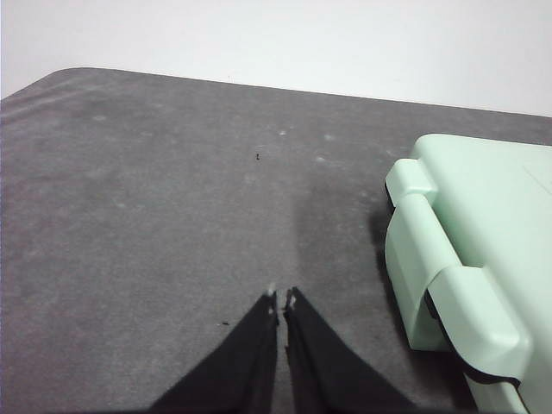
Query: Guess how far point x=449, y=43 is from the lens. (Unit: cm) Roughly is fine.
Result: approximately 65 cm
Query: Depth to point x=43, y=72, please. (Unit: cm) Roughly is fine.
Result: approximately 68 cm
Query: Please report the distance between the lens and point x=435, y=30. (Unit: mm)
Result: approximately 636 mm
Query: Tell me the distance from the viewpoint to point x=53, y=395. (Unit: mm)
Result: approximately 205 mm
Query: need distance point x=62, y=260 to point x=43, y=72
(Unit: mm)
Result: approximately 536 mm
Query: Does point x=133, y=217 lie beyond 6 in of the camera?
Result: yes
